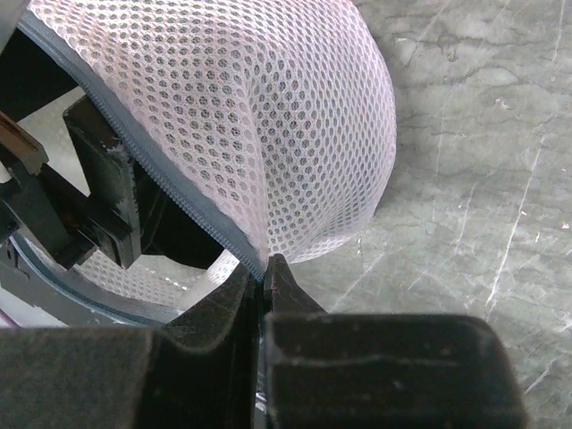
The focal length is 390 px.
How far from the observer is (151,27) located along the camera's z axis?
0.388 ft

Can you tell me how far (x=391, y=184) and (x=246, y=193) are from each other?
12.2 centimetres

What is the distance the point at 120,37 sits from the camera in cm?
11.3

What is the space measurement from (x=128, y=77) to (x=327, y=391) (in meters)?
0.102

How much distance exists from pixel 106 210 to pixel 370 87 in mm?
123

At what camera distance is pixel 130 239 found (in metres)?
0.152

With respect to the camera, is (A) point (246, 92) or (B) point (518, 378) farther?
(B) point (518, 378)

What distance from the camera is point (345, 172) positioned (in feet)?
0.552

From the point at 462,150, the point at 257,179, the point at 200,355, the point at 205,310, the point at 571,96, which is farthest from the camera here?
the point at 462,150

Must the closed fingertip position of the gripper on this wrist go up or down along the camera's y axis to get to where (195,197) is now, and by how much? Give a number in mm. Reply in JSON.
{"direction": "up", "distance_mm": 23}

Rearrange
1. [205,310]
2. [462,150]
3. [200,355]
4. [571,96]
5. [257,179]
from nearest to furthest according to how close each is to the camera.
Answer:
[200,355]
[205,310]
[257,179]
[571,96]
[462,150]

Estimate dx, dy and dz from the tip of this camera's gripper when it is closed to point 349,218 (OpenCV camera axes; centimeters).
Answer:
(3.9, -1.6, 4.6)

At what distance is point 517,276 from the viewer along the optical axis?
198mm

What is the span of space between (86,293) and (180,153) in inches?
4.90

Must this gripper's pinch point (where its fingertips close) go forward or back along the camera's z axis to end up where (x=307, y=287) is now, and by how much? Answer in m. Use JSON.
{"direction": "forward", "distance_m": 0.110}

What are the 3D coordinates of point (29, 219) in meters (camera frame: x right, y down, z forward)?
(-0.083, 0.002, 0.123)

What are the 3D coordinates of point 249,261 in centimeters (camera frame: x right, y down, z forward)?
(-1.1, 1.4, 11.3)

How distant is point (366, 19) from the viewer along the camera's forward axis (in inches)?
7.80

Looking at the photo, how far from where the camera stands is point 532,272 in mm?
195

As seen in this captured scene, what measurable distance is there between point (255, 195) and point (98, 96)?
50mm

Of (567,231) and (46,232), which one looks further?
(567,231)

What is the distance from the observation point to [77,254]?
163 millimetres

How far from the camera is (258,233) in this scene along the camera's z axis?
117mm

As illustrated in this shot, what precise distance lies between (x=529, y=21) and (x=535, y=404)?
195mm

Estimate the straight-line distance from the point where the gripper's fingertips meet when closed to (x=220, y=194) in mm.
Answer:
47

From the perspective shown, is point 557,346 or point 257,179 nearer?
point 257,179

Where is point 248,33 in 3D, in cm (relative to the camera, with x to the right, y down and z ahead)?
(-1.3, -6.2, 13.3)
